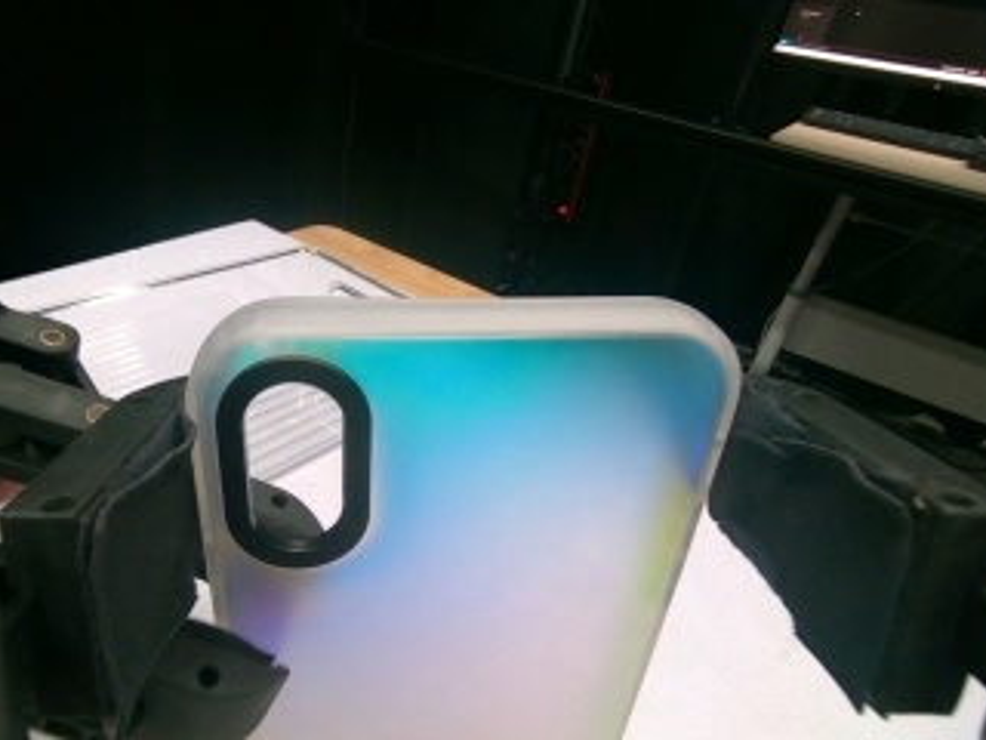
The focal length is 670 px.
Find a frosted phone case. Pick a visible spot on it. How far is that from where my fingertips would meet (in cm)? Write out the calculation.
Where the fingertips would meet: pixel (455, 408), depth ≈ 11.2 cm
Frosted phone case: pixel (454, 618), depth ≈ 9.4 cm
Forward = object depth - fingertip depth = 9.4 - 11.2 = -1.8 cm
Right of the fingertips ≈ -0.1 cm
Down from the fingertips ≈ 2.9 cm
Distance = √(forward² + right² + down²) = √((-1.8)² + (-0.1)² + 2.9²) = 3.4 cm
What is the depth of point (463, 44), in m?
1.63
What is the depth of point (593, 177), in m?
1.91
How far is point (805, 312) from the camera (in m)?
1.54
